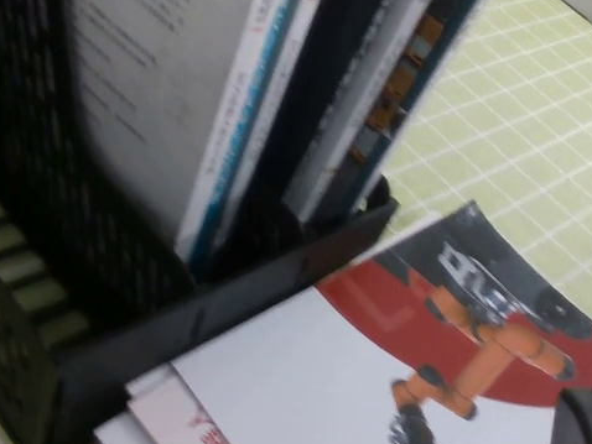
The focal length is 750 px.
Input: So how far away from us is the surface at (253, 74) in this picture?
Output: approximately 359 mm
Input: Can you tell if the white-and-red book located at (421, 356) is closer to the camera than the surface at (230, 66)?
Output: no
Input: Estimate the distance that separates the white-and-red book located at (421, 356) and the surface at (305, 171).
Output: approximately 137 mm
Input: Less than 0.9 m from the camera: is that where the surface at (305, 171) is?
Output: yes
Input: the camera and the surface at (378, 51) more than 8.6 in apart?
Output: yes
